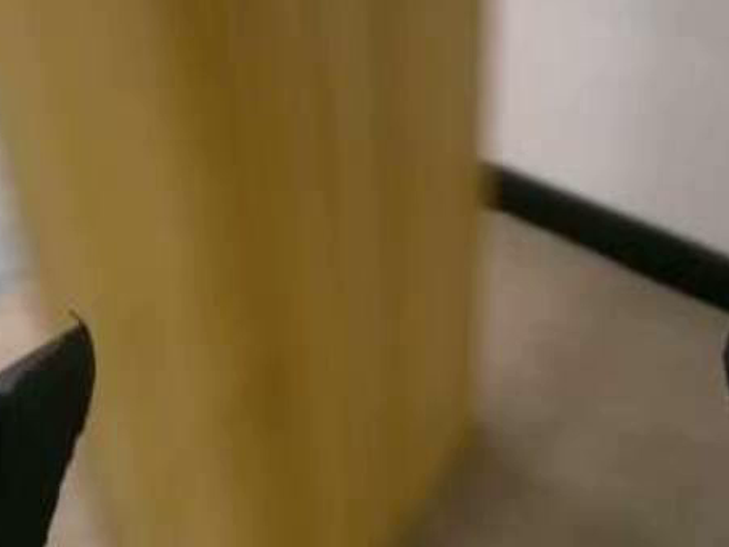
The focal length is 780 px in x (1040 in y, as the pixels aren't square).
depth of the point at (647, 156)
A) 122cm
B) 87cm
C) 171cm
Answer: B)
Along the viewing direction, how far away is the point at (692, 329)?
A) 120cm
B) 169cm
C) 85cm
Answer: C)
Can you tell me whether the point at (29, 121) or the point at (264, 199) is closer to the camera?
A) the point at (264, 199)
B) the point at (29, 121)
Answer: B)
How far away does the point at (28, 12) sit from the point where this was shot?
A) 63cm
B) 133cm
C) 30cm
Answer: C)
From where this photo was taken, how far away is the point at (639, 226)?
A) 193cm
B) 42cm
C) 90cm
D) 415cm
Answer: C)
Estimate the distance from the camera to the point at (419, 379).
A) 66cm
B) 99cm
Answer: A)
